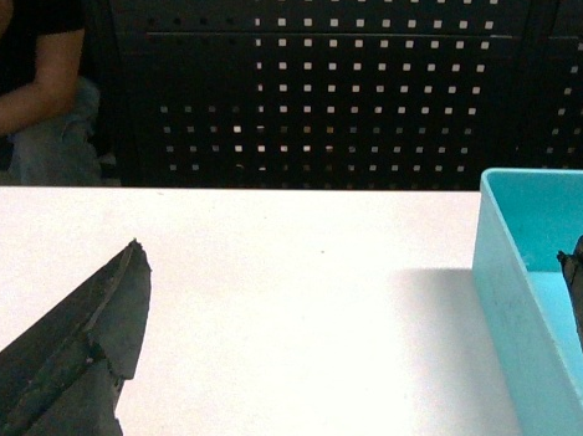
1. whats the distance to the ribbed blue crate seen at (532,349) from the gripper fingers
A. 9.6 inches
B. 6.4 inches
A. 9.6 inches
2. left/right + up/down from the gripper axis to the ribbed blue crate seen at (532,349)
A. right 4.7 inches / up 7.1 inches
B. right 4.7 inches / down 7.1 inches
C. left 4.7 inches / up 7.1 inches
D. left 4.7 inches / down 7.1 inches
B. right 4.7 inches / down 7.1 inches
